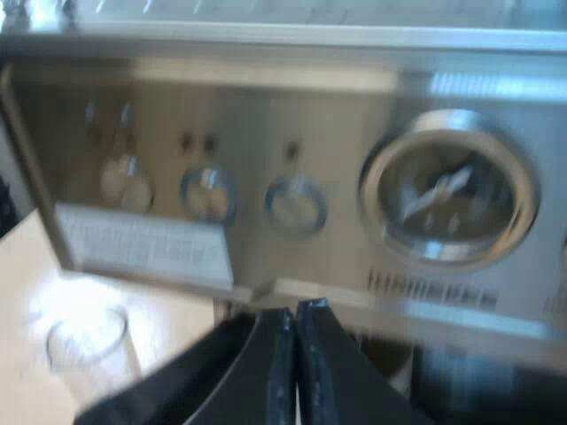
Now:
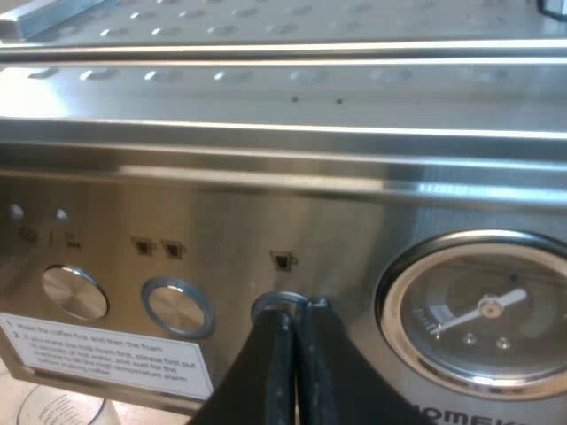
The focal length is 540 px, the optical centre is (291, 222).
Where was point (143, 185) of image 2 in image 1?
[189, 89]
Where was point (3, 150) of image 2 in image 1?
[83, 62]
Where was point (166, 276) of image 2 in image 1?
[202, 167]
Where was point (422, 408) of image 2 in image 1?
[393, 277]
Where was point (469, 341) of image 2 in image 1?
[428, 217]
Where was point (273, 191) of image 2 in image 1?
[287, 93]
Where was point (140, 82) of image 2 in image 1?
[191, 11]
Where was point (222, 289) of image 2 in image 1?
[244, 179]
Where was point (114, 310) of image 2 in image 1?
[157, 200]
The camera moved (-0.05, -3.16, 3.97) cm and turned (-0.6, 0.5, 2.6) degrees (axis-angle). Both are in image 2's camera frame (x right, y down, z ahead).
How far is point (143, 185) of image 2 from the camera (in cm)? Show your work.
In image 1: (189, 89)
Lens distortion: small
With the camera's turn undone = (189, 89) rotated by (0.6, -0.5, -2.6) degrees = (178, 88)
Parallax in y = 88 − 185 = -97 px
Pixels from centre = 88 − 222 = -134 px
Depth = (focal length × move down − pixels from centre × move ahead) ÷ parallax = (540 × (-3.16) − (-134) × 3.97) ÷ (-97) = (-1706.4 − (-531.98)) ÷ (-97) = -1174.42 ÷ (-97) = 12.1 cm
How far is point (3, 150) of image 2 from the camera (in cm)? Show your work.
In image 1: (83, 62)
Lens distortion: small
With the camera's turn undone = (83, 62) rotated by (0.6, -0.5, -2.6) degrees = (70, 65)
Parallax in y = 65 − 150 = -85 px
Pixels from centre = 65 − 222 = -157 px
Depth = (focal length × move down − pixels from centre × move ahead) ÷ parallax = (540 × (-3.16) − (-157) × 3.97) ÷ (-85) = (-1706.4 − (-623.29)) ÷ (-85) = -1083.11 ÷ (-85) = 12.7 cm
